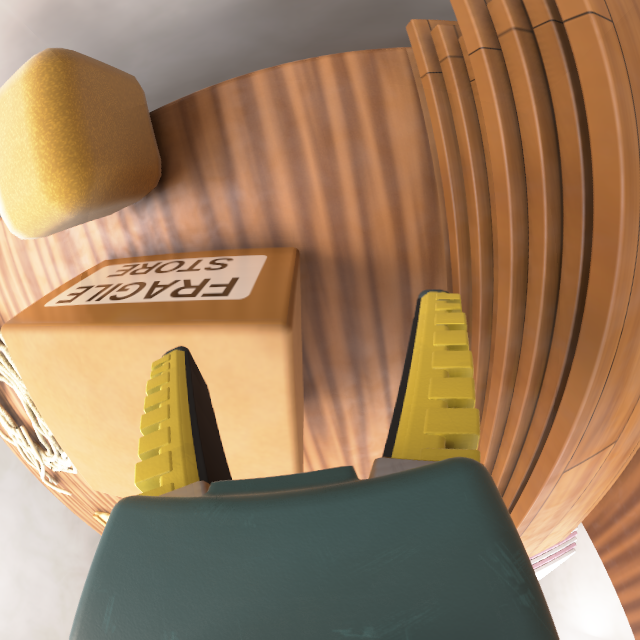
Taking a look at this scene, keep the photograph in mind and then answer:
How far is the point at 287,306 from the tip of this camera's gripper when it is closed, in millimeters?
82

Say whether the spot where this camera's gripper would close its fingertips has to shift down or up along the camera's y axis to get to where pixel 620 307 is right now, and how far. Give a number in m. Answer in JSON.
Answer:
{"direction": "up", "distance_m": 0.019}

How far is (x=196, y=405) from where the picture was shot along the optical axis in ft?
0.32

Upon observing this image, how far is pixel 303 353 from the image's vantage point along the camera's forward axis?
0.46 m

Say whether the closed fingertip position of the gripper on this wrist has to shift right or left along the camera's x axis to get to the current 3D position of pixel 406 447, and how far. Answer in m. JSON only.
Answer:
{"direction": "right", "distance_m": 0.026}

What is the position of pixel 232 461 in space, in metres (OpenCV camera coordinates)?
(-0.079, 0.128, 0.249)

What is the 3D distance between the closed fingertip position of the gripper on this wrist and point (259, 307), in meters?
0.08

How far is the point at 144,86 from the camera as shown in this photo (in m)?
0.56

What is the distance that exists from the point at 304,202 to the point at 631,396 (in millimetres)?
407

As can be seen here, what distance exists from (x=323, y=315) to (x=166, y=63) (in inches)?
28.71

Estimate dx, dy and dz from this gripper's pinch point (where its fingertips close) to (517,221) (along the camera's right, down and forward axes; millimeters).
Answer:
(168, -92, 64)

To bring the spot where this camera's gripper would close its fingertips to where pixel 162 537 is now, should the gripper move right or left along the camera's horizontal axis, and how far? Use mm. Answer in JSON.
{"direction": "left", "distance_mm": 21}

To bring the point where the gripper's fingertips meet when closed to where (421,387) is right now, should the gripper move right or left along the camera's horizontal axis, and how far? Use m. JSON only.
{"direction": "right", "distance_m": 0.034}

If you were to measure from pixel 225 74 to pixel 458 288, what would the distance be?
91.4 centimetres

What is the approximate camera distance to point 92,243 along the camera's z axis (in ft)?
1.19

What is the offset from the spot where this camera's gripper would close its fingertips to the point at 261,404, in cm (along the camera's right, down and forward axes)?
(-3.6, 5.1, 7.8)

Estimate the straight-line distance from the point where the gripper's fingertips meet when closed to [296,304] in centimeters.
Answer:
12.5

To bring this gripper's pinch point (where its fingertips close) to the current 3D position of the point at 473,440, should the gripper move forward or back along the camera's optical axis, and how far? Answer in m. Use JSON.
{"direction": "back", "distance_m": 0.081}

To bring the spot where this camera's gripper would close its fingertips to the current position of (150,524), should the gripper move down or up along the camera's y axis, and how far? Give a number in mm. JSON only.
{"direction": "down", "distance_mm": 27}

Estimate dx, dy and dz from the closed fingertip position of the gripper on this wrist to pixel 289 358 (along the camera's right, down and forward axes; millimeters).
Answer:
(-13, 14, 63)
